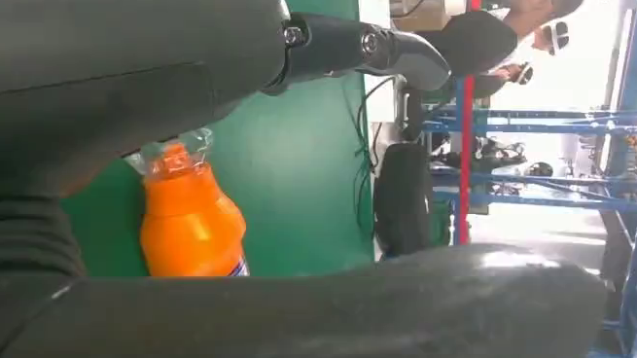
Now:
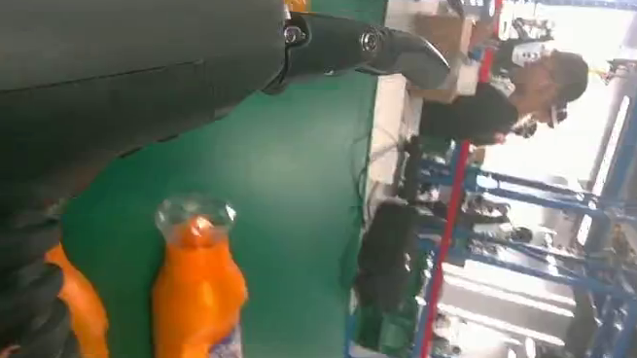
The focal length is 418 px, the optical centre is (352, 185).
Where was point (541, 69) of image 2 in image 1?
out of view
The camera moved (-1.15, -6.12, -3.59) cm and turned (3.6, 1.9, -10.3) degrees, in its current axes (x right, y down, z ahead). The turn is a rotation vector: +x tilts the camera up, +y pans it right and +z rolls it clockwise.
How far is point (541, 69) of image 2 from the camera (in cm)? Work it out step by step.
Match in image 1: out of view, so can't triangulate
Depth by eye: about 156.1 cm
